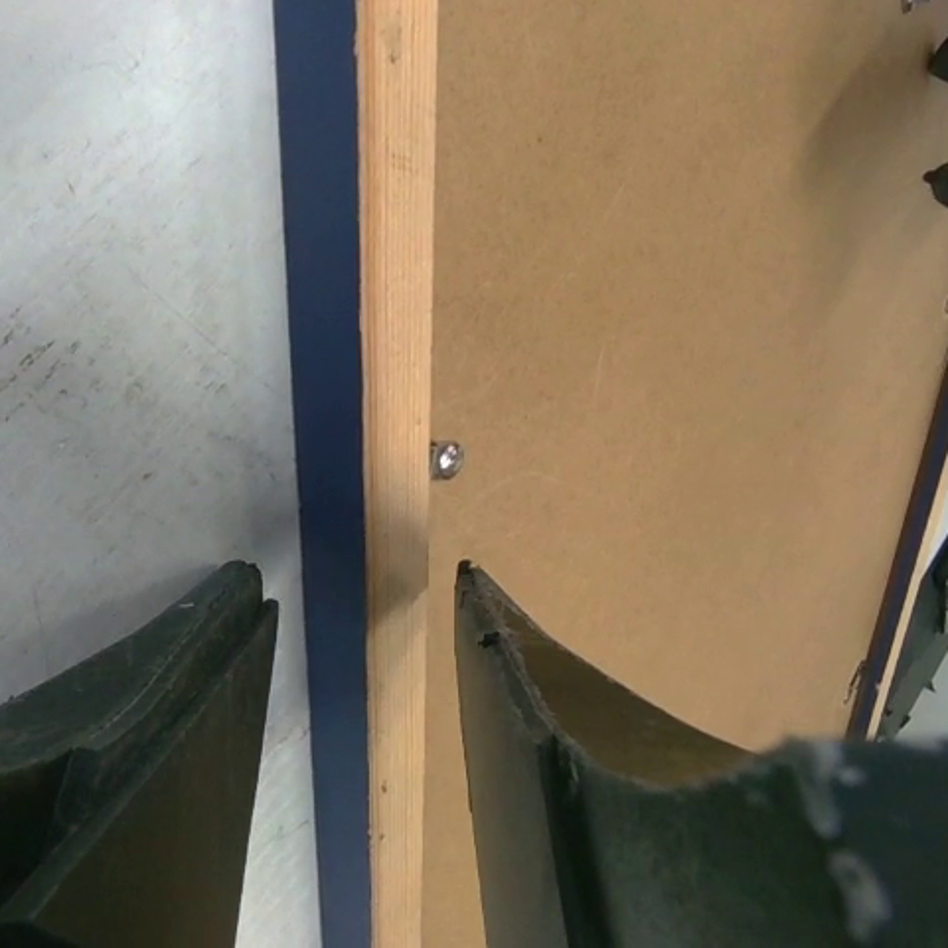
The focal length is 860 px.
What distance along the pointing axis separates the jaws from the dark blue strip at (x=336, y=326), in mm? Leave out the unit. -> 24
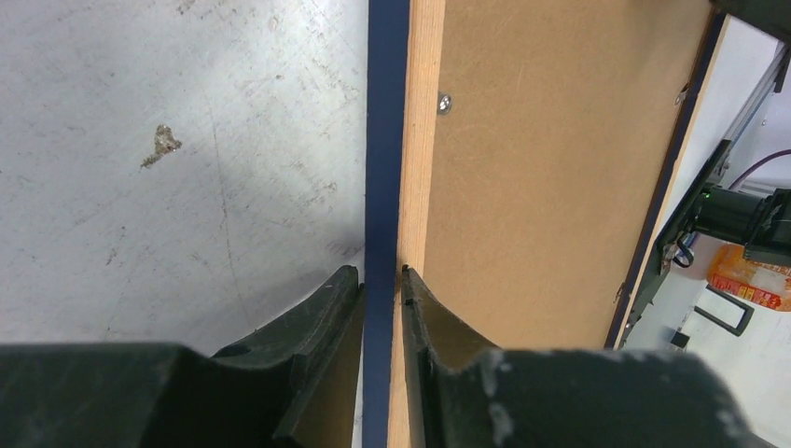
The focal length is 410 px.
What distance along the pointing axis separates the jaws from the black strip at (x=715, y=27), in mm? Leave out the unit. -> 244
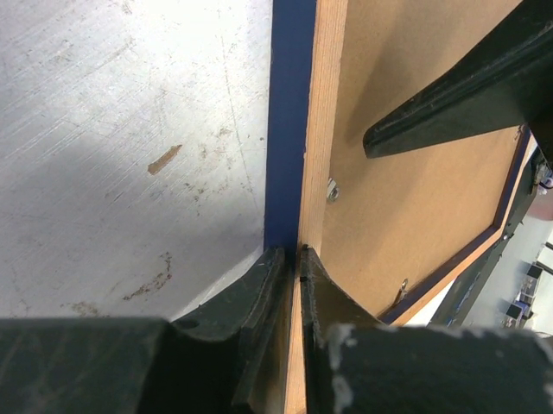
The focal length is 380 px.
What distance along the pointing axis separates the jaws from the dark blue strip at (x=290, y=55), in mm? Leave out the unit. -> 35
